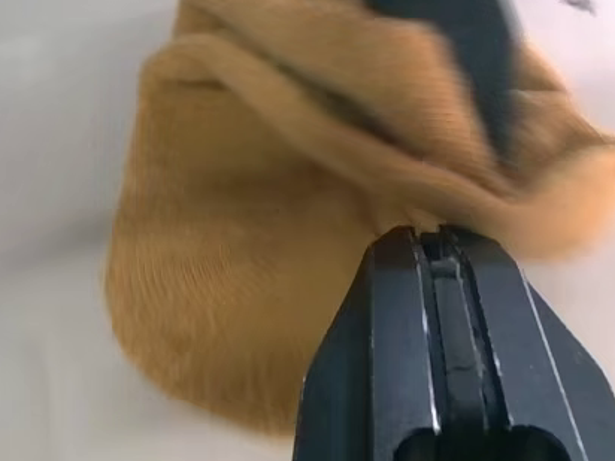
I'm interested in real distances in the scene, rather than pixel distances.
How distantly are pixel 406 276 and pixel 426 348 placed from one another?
11mm

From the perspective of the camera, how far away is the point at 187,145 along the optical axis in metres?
0.116

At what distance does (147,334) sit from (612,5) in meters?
0.165

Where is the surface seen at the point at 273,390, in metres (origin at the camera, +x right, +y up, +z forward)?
(-0.005, -0.026, 0.102)

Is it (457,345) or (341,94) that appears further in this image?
(341,94)

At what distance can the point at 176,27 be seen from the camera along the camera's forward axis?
125 millimetres

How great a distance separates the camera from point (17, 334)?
133 mm

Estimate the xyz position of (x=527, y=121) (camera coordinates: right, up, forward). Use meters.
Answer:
(0.042, 0.021, 0.109)

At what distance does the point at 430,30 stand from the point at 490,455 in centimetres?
6.6

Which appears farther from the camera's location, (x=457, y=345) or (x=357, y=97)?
(x=357, y=97)

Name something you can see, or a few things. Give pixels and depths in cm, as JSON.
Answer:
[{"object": "mustard knitted sock", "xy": [287, 246], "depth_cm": 11.2}]

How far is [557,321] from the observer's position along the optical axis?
0.220ft

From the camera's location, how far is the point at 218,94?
0.115 metres

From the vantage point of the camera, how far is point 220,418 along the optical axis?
11.1 cm

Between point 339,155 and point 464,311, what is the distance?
0.127ft

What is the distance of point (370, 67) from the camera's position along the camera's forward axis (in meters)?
0.092

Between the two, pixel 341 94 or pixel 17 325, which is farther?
pixel 17 325

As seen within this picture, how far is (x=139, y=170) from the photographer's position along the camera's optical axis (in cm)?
11.6
